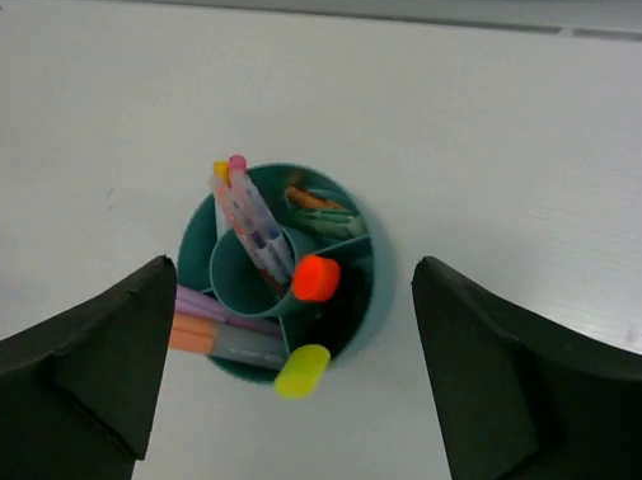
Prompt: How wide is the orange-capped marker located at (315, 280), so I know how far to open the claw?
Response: 0.027 m.

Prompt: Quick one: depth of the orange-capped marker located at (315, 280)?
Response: 0.283 m.

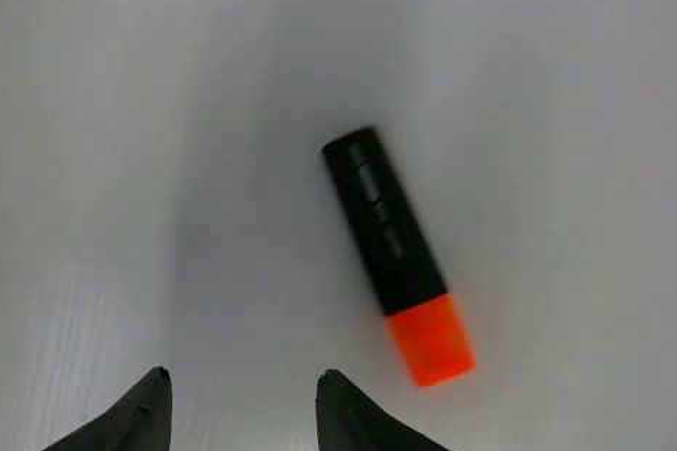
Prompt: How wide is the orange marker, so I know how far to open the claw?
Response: 0.025 m.

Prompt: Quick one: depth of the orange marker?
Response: 0.220 m.

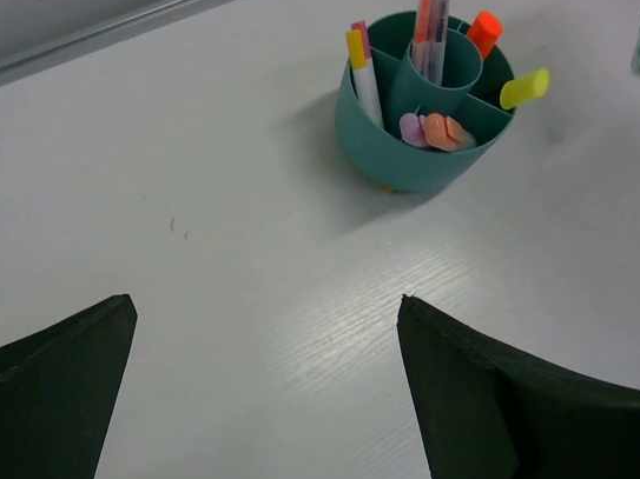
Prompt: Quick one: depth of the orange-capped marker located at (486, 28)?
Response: 0.366 m.

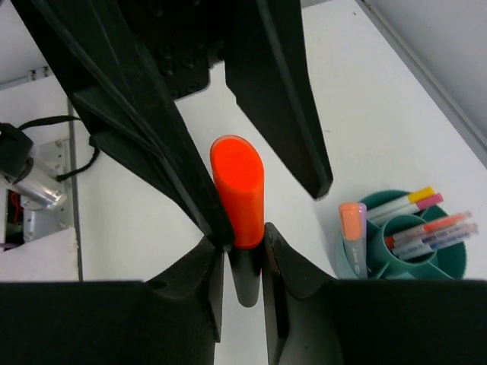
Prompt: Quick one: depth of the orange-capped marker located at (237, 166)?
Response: 0.088 m.

